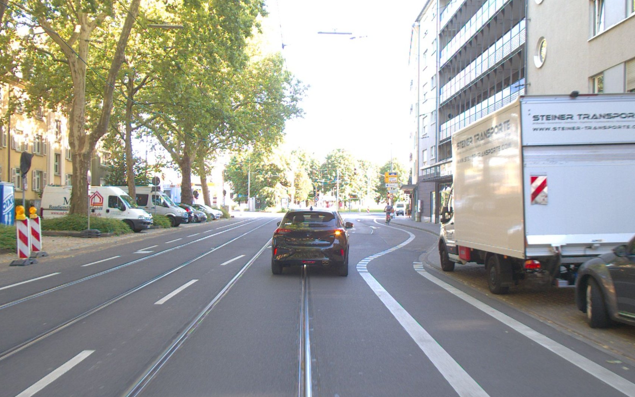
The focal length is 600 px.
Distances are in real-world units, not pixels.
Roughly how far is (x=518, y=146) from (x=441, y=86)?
3942 centimetres

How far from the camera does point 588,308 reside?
27.1 feet

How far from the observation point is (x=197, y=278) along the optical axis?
12.5 meters

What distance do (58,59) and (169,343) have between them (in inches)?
1267

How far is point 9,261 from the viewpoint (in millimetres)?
16945

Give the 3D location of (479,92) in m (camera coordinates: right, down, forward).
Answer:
(11.44, -7.12, 42.66)

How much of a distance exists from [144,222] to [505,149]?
25.6 m

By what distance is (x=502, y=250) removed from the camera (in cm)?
1040

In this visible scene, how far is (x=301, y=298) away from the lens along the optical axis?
32.3 feet

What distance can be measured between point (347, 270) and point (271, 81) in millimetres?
43924

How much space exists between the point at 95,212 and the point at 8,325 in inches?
1005

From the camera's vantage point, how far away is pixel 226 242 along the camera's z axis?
24469mm

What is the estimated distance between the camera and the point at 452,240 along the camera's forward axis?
14227 millimetres

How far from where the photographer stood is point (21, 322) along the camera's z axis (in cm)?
778

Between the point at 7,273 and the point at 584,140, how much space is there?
40.2 feet

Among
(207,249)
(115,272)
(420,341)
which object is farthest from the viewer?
(207,249)

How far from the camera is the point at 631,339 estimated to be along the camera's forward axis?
278 inches

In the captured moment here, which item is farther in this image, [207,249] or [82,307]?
[207,249]

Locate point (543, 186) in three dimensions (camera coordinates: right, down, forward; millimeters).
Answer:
(3446, -169, 9196)

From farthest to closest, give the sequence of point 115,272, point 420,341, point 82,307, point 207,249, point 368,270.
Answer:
point 207,249, point 368,270, point 115,272, point 82,307, point 420,341

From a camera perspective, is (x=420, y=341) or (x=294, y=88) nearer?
(x=420, y=341)

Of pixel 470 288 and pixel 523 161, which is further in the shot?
pixel 470 288

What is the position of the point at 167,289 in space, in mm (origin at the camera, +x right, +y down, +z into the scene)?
(-2720, 1574, 10970)
